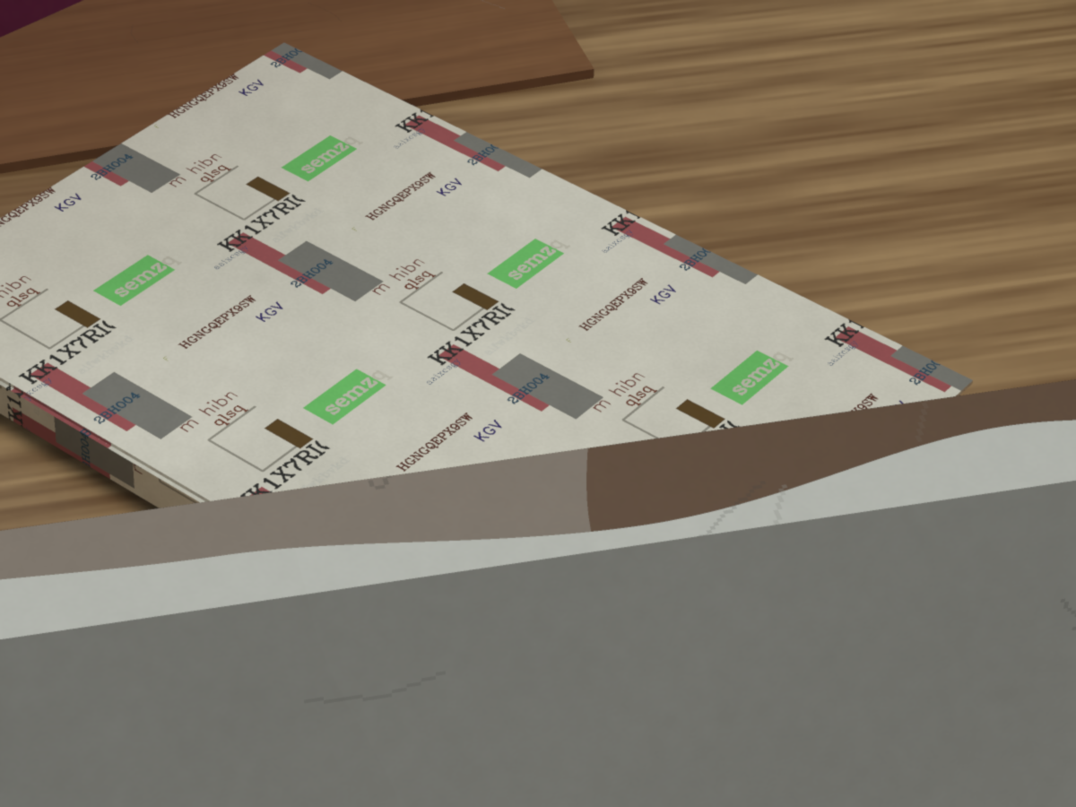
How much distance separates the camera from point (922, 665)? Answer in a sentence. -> The camera is 44 centimetres from point (922, 665).
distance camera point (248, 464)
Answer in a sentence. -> The depth is 71 centimetres.
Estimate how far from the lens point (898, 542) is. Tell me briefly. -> Looks like 42 centimetres.
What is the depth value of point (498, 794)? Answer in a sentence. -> I'd estimate 43 centimetres.
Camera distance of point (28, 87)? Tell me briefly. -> Roughly 84 centimetres.
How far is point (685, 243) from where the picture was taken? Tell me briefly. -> Roughly 78 centimetres from the viewpoint.
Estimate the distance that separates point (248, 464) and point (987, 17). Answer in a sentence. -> It's about 29 centimetres.
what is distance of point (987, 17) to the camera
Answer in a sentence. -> Its depth is about 88 centimetres.
